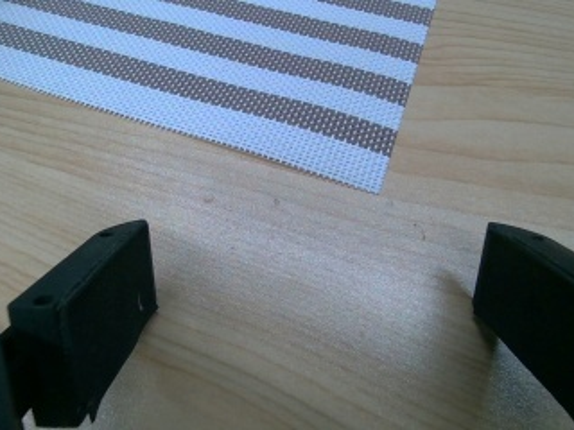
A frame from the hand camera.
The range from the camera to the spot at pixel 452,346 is 9.8 cm.
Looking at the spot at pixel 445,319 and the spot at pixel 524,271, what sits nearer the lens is the spot at pixel 524,271.
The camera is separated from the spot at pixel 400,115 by 13.3 cm.
